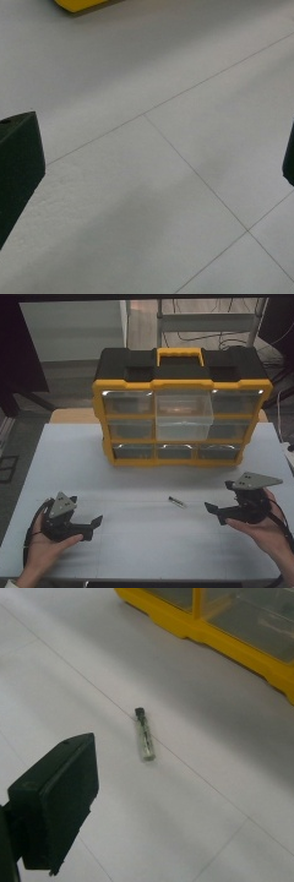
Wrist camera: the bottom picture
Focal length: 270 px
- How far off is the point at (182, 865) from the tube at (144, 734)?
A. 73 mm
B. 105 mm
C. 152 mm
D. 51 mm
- B
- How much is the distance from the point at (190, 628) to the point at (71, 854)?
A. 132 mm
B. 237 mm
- B
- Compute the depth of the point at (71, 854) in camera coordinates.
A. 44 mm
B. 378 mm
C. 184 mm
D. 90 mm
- C
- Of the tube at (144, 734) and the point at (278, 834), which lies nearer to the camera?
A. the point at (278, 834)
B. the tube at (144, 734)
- A
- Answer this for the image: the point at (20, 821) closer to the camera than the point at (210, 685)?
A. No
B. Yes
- B
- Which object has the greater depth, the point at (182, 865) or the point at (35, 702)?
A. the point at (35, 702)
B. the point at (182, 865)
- A
